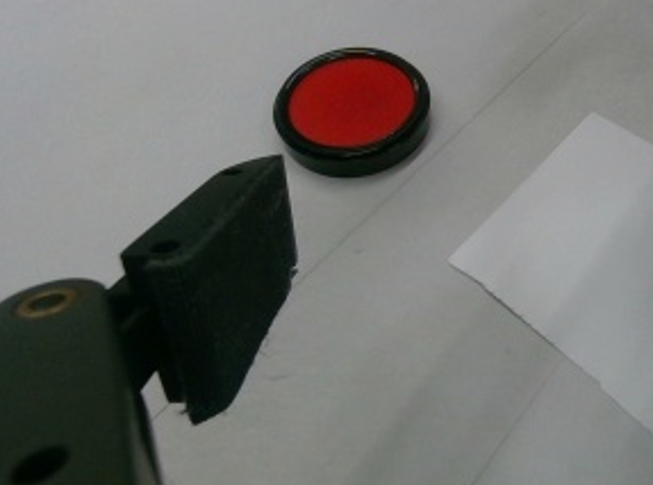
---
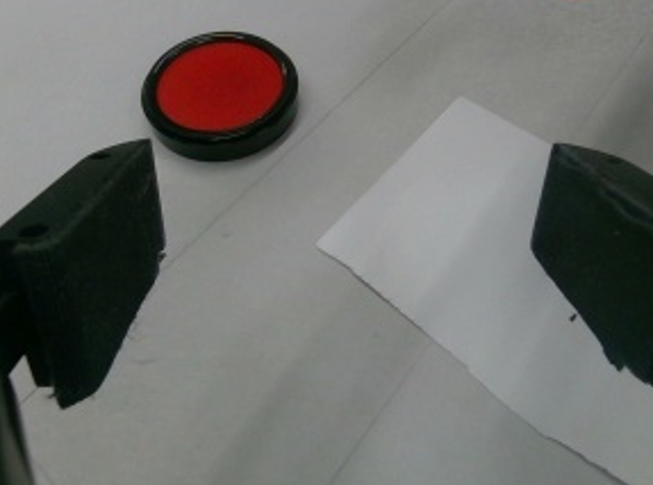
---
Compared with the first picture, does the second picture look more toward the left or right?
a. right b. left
a
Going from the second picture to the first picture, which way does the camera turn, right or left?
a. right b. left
b
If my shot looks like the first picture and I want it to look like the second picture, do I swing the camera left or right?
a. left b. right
b
